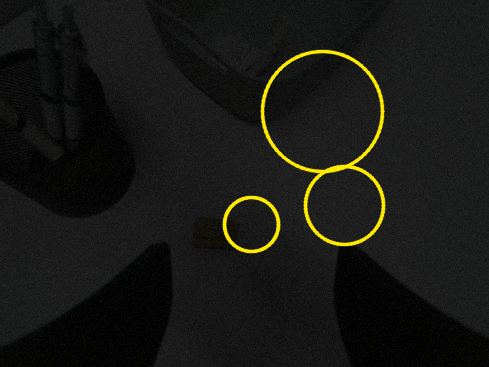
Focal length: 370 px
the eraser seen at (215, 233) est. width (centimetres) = 2.2
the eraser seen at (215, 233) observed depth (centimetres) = 28.4
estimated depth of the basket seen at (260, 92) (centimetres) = 25.5
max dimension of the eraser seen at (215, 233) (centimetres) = 3.3
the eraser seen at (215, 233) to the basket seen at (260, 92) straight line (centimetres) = 11.0
